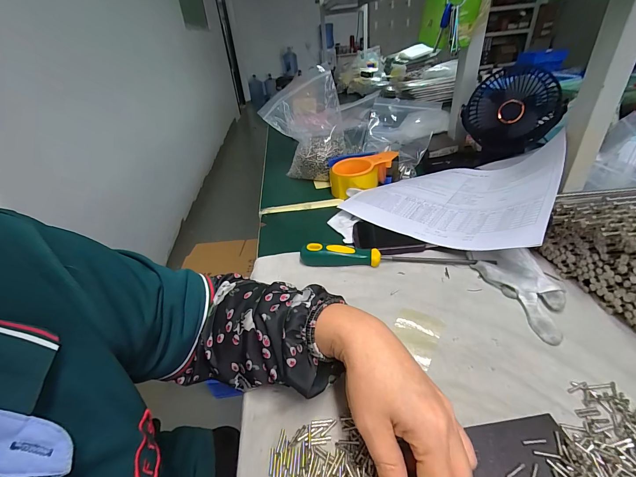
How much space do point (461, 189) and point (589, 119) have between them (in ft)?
0.561

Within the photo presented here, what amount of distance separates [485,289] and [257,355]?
276mm

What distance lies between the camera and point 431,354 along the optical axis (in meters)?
0.296

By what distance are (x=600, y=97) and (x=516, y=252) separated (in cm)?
19.8

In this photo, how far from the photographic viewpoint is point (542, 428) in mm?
237

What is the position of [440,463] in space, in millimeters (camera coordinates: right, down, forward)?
(72, 131, 177)

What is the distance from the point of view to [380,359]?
20.4 cm

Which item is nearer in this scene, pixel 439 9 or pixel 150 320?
pixel 150 320

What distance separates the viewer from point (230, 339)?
0.893 ft

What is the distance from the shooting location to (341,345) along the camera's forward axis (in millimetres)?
221

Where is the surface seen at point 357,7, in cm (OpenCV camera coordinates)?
(29.3, -169.8, 223.3)

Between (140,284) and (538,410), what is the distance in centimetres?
33.7

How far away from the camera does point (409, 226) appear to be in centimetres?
45.1

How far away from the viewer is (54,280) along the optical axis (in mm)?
180

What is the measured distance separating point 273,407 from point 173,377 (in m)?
0.105

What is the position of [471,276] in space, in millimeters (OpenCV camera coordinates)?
(193, 48, 382)

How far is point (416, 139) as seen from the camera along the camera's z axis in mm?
690

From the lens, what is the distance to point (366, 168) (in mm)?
578

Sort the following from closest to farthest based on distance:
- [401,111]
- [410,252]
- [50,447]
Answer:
[50,447]
[410,252]
[401,111]

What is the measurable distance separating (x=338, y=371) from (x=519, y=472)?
0.143m

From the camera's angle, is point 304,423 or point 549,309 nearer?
point 304,423

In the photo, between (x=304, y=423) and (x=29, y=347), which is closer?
(x=29, y=347)

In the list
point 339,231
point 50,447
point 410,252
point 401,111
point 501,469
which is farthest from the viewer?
point 401,111
